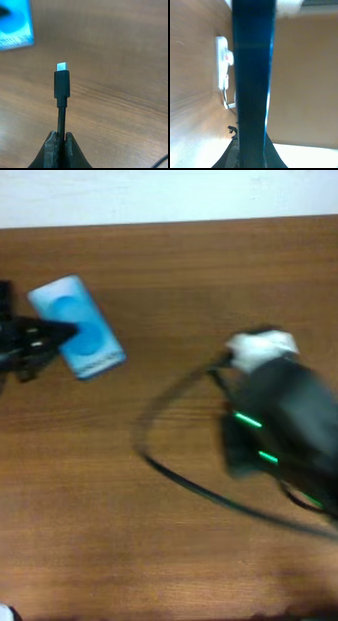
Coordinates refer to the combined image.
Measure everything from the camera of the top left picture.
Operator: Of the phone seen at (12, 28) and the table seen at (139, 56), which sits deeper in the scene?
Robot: I think the table.
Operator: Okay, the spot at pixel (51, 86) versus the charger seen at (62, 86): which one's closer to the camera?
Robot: the charger seen at (62, 86)
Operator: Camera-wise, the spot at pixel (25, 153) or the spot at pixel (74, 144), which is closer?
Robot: The spot at pixel (74, 144), I think.
